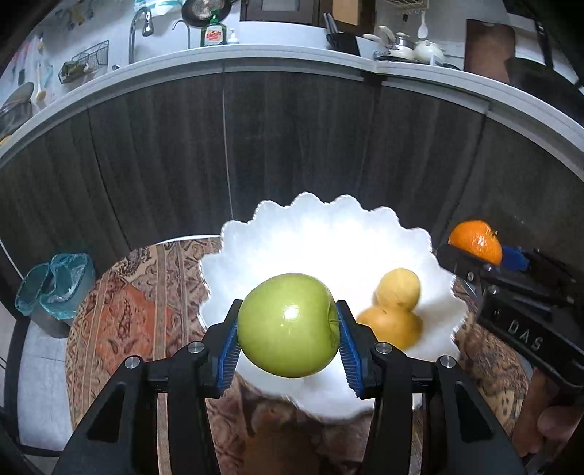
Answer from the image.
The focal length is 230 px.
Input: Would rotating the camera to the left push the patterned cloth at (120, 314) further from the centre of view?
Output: no
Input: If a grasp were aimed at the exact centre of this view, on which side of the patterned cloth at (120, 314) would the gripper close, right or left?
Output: right
